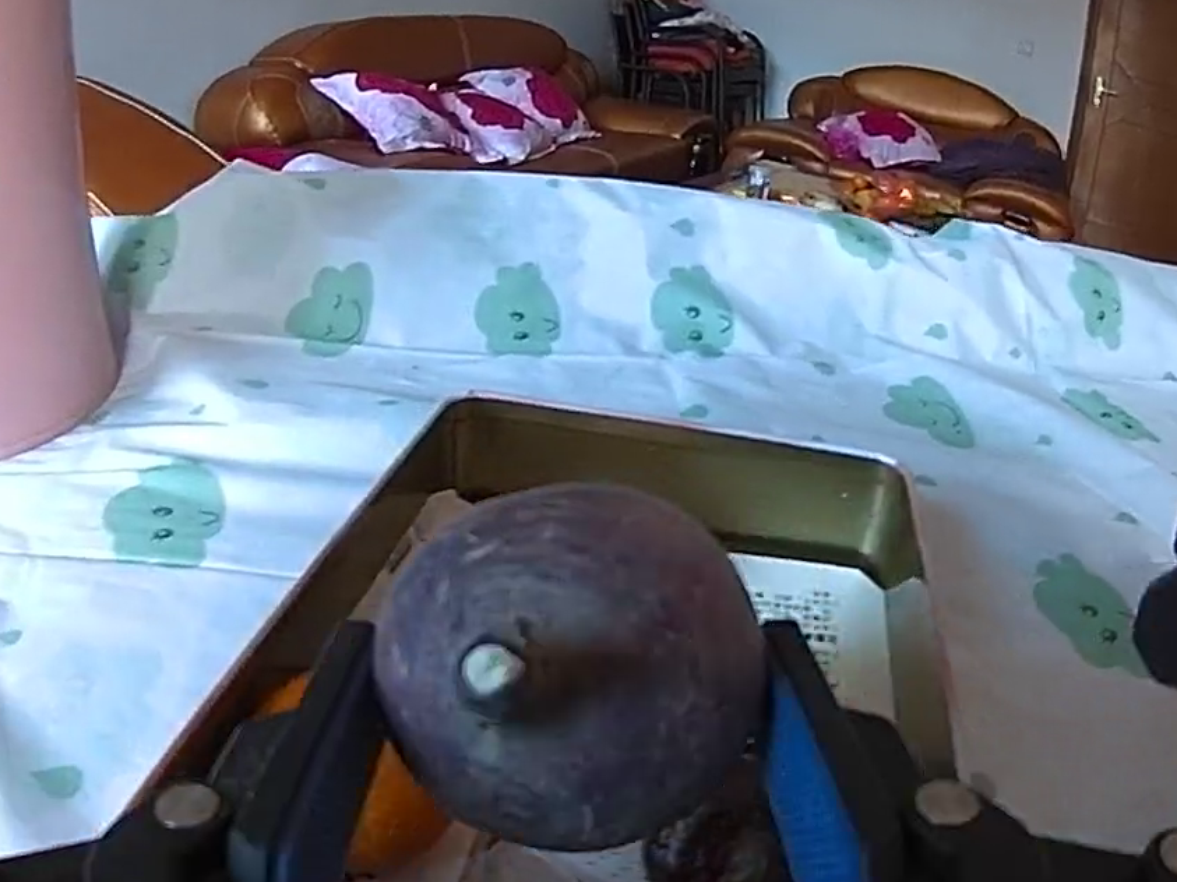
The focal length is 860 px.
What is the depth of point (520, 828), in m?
0.092
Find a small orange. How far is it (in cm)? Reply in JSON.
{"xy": [400, 821], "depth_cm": 15.3}
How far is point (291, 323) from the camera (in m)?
0.416
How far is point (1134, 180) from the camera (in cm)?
350.6
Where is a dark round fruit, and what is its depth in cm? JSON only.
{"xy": [571, 681], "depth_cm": 8.8}
